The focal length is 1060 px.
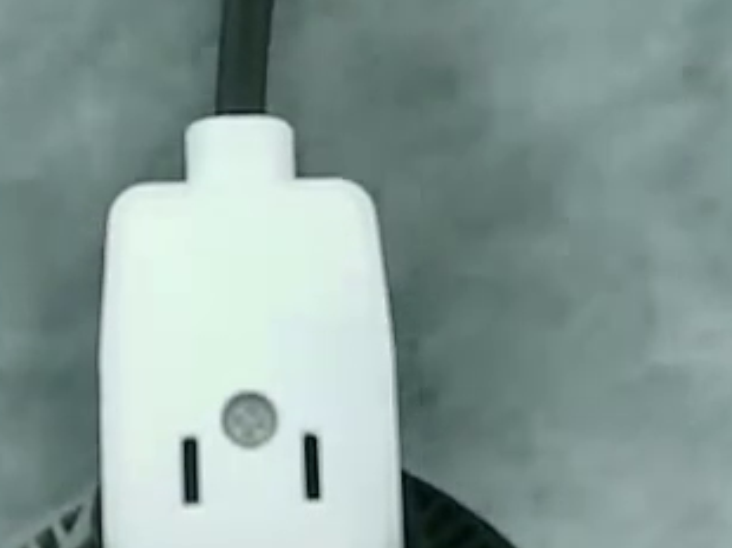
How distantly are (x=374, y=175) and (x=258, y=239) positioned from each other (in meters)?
0.03

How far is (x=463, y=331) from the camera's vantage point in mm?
131

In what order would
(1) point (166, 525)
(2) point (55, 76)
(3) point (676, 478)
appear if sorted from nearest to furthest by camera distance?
(1) point (166, 525) < (2) point (55, 76) < (3) point (676, 478)

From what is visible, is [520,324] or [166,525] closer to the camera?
[166,525]

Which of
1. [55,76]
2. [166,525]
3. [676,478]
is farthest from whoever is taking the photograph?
[676,478]

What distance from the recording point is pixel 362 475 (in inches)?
3.94

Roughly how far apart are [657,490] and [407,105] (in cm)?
5.8

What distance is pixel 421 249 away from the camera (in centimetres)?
12.8

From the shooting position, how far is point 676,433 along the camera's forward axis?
0.451ft

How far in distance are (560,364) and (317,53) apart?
0.05m

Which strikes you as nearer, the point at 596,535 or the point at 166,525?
the point at 166,525

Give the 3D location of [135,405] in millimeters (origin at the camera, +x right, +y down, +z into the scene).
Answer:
(-22, 12, 99)

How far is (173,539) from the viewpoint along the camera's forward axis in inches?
3.86

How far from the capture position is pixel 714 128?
0.437 feet

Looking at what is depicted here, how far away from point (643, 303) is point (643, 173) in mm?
16

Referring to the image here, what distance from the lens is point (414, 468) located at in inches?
5.19

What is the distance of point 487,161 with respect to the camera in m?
0.13

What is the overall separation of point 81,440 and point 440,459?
0.04 meters

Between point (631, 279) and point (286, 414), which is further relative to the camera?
point (631, 279)

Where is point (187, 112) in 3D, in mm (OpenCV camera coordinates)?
(-20, -18, 121)

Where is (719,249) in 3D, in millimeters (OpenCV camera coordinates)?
(43, -3, 135)

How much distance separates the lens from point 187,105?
0.398 ft
